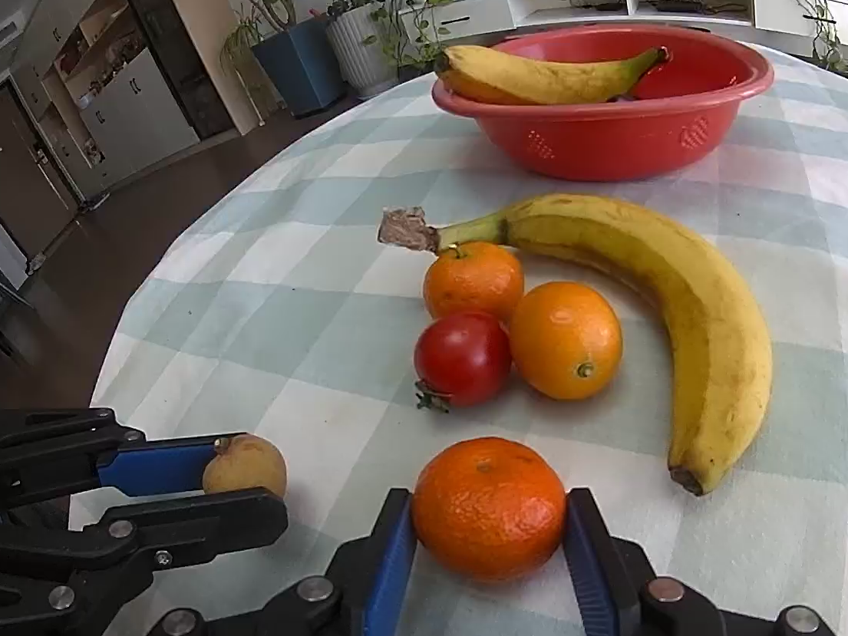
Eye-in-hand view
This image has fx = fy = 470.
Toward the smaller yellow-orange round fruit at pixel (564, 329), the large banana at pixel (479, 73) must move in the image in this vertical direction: down.
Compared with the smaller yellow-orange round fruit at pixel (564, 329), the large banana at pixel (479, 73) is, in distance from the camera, farther.
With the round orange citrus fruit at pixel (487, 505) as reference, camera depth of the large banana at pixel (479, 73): farther.
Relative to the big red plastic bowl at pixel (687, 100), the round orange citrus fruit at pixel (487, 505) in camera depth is closer.
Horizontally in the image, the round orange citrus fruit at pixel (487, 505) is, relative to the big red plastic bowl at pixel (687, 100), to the left.
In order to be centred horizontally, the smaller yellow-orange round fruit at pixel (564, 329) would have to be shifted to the left.
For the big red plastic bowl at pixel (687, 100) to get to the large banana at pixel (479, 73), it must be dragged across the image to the left.
